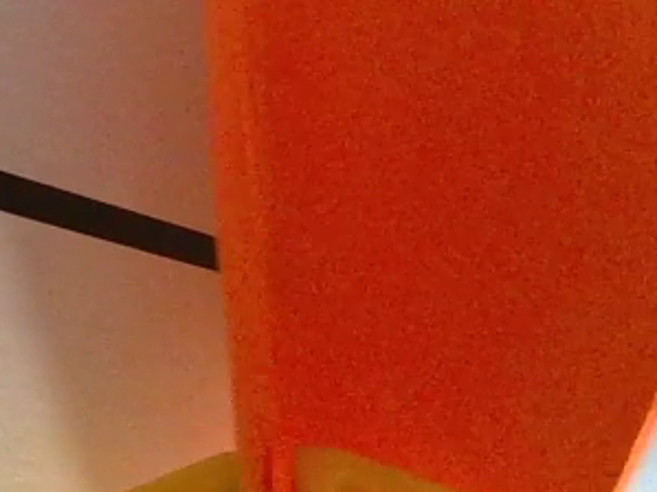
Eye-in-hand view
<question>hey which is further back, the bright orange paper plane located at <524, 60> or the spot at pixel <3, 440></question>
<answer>The bright orange paper plane located at <524, 60></answer>
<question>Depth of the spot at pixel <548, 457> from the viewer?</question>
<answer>Roughly 0.130 metres</answer>
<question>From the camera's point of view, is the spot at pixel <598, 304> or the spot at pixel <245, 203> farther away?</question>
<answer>The spot at pixel <598, 304></answer>
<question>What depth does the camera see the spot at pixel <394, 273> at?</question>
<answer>Roughly 0.120 metres</answer>
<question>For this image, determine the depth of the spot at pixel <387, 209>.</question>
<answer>Roughly 0.119 metres</answer>
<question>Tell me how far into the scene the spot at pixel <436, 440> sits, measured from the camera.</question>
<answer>Roughly 0.124 metres</answer>
